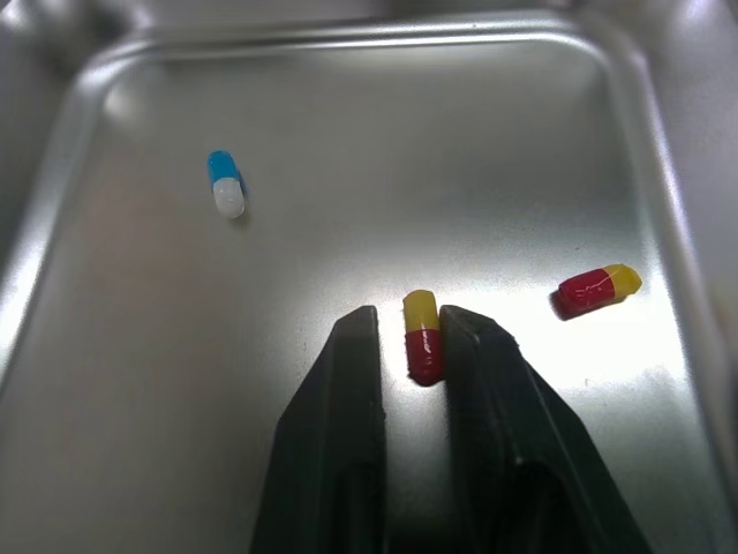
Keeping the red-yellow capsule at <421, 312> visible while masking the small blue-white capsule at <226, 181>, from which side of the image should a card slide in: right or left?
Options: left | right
left
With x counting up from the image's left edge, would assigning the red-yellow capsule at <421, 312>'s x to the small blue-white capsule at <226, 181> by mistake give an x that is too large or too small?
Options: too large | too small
too large
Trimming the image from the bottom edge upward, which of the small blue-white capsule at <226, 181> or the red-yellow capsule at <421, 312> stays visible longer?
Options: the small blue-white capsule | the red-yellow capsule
the small blue-white capsule
